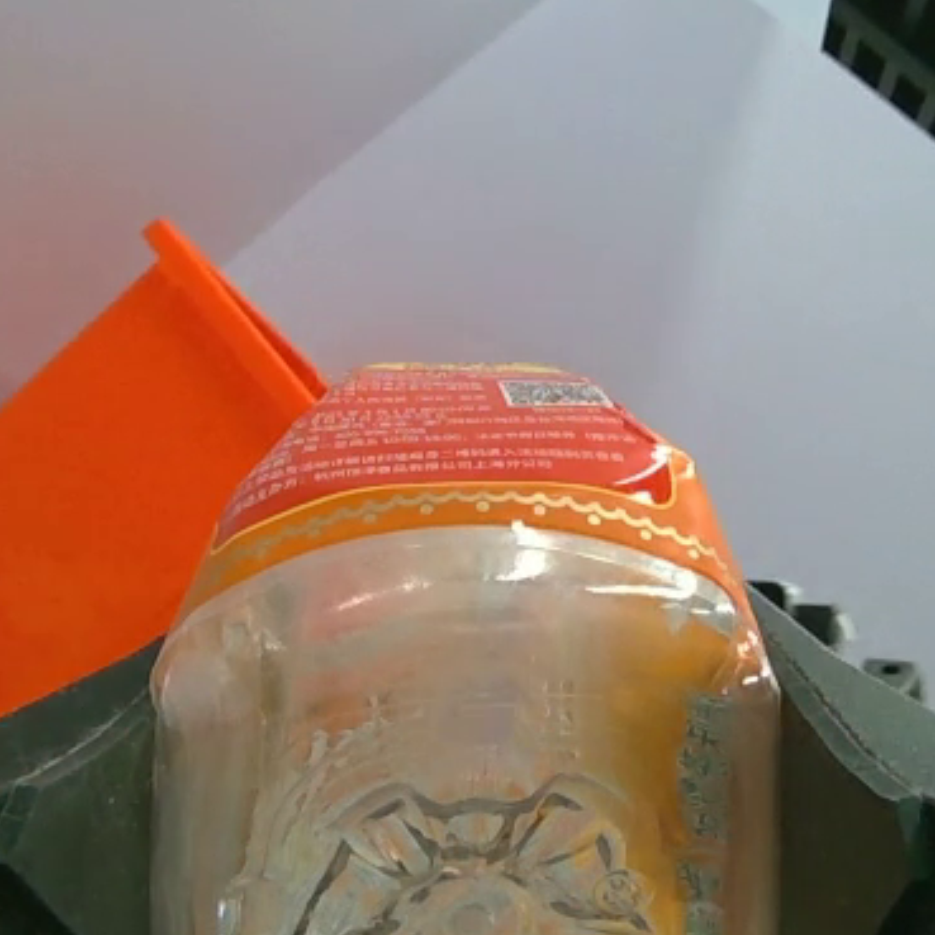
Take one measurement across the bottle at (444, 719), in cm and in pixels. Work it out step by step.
True span ≈ 6.2 cm
Edges: (160, 719), (776, 719)
Apparent span = 776 - 160 = 616 px
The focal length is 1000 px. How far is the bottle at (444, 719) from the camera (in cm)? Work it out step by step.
Distance = focal length × true span / apparent span = 1000 × 6.2 / 616 = 10.1 cm
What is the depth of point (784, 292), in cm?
88.4
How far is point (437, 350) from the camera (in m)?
0.928
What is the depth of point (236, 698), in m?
0.093
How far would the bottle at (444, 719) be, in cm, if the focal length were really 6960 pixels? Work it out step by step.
Distance = focal length × true span / apparent span = 6960 × 6.2 / 616 = 70.1 cm
